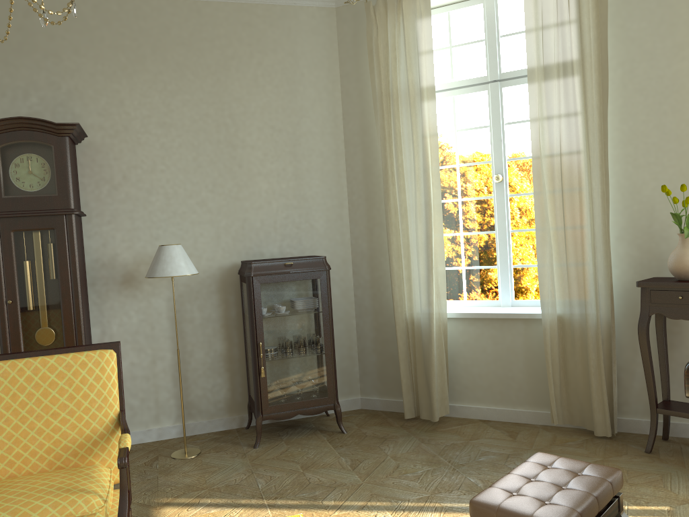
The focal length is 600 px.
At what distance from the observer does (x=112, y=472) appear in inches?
112

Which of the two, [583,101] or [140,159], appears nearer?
[583,101]

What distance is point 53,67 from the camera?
4.49 metres

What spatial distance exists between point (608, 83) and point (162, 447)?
416 cm

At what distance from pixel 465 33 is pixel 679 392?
10.5ft

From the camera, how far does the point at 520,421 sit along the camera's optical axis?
4.62m

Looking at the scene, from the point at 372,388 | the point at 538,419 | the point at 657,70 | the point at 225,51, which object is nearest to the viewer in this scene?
the point at 657,70

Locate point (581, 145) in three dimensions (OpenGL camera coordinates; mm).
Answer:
(1627, 775, -4106)

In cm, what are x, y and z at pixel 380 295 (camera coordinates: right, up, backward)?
(31, -31, -512)

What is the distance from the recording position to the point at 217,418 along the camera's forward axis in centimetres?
491

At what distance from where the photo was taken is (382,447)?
14.0ft

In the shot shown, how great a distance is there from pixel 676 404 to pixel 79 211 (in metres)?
4.24

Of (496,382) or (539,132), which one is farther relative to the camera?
(496,382)

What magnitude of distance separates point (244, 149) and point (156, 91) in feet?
2.66

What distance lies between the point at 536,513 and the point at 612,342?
247cm

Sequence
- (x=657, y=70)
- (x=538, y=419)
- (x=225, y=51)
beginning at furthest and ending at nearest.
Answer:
(x=225, y=51) → (x=538, y=419) → (x=657, y=70)

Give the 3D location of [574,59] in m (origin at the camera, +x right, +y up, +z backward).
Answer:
(1.58, 1.37, -4.10)

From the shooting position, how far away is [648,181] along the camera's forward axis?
4113 mm

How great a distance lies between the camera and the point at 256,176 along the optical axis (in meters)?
4.96

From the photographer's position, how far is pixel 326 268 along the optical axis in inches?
180

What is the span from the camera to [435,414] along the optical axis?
183 inches

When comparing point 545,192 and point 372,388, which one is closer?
point 545,192

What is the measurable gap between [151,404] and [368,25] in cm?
350
